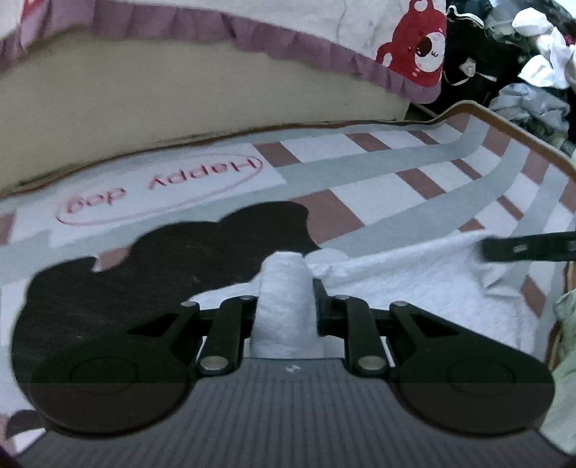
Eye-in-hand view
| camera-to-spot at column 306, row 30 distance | 12.3 inches |
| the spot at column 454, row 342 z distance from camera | 2.4 inches |
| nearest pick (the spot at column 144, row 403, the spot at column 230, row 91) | the spot at column 144, row 403 |
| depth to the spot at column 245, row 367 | 2.4 inches |
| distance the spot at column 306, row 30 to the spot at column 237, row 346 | 16.1 inches |
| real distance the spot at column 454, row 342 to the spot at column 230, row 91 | 15.5 inches |
